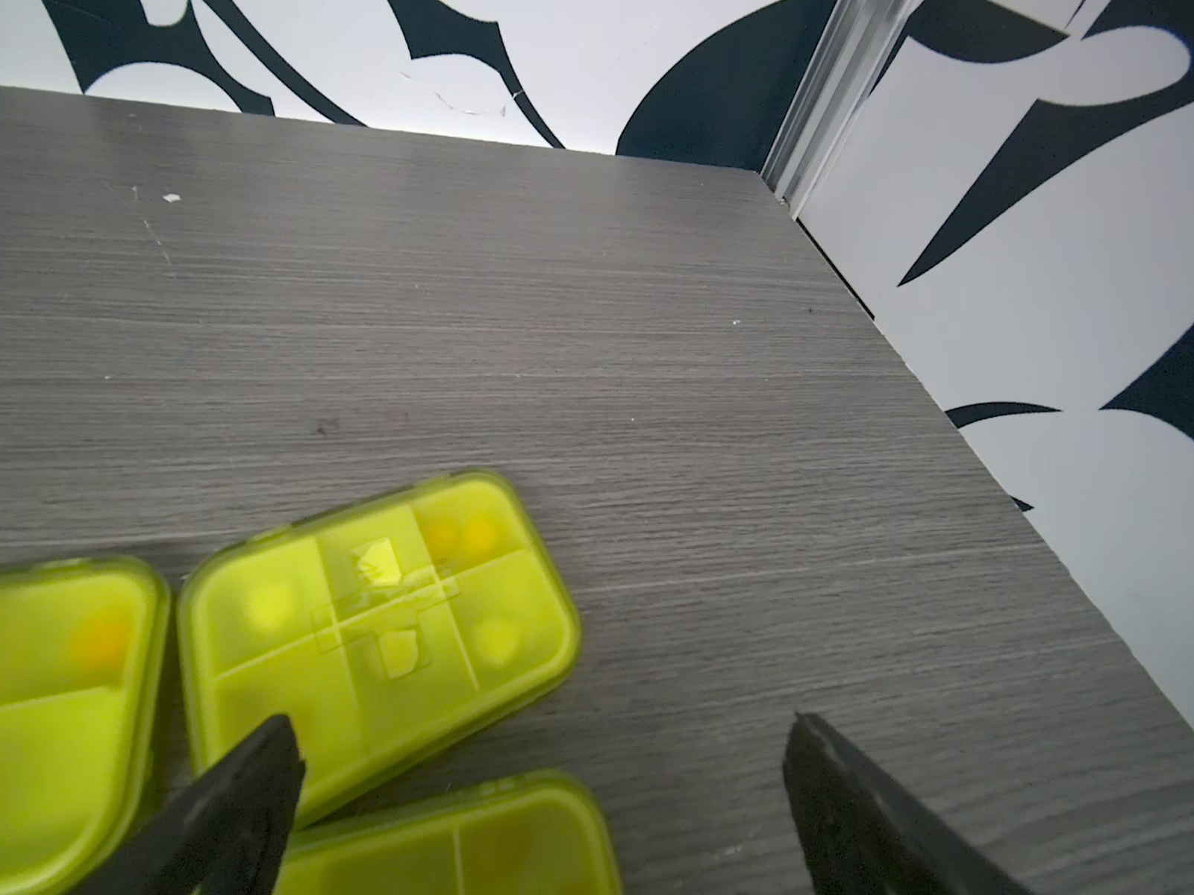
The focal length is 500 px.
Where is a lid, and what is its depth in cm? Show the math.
Pixel: (386, 620)
Edge pixels: (301, 522), (421, 758)
Apparent span = sqrt((421 - 301)^2 + (758 - 522)^2) = 265 px
Actual span ≈ 6.9 cm
Depth = focal length * actual span / apparent span = 500 * 6.9 / 265 = 13.0 cm
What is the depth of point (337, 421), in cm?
19.5
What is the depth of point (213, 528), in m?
0.162
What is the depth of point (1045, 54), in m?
0.270
